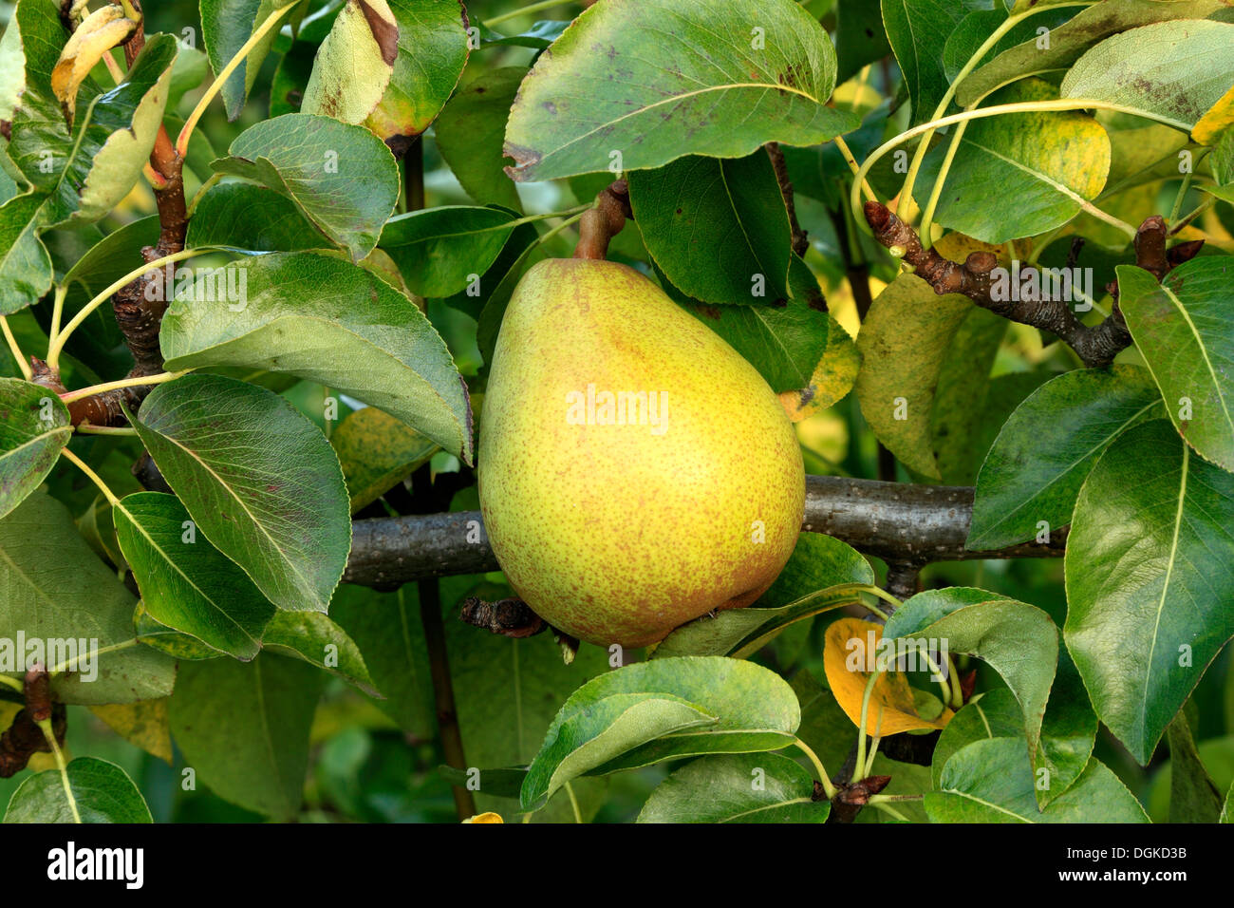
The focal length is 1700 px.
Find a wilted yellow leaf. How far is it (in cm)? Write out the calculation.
Location: (855, 674)
Endpoints: (828, 628), (909, 730)
Size in pixels = √((909 - 828)² + (730 - 628)²) = 130 px
Actual size ≈ 3.3 cm
Distance from the camera = focal length · actual size / size in pixels = 1700 · 3.3 / 130 = 43.2 cm
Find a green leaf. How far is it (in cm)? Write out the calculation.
Location: (326, 339)
Endpoints: (180, 296), (464, 386)
Size in pixels = √((464 - 180)² + (386 - 296)²) = 298 px
Actual size ≈ 6.7 cm
Distance from the camera = focal length · actual size / size in pixels = 1700 · 6.7 / 298 = 38.2 cm
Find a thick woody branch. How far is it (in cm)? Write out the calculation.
Location: (827, 510)
Endpoints: (353, 550), (1064, 535)
Size in pixels = √((1064 - 353)² + (550 - 535)²) = 711 px
Actual size ≈ 20.0 cm
Distance from the camera = focal length · actual size / size in pixels = 1700 · 20.0 / 711 = 47.8 cm
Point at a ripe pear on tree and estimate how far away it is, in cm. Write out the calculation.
Location: (629, 459)
Endpoints: (551, 262), (692, 617)
Size in pixels = √((692 - 551)² + (617 - 262)²) = 382 px
Actual size ≈ 8.9 cm
Distance from the camera = focal length · actual size / size in pixels = 1700 · 8.9 / 382 = 39.6 cm
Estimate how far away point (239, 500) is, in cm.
39.4
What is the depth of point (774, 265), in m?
0.433
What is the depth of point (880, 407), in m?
0.482
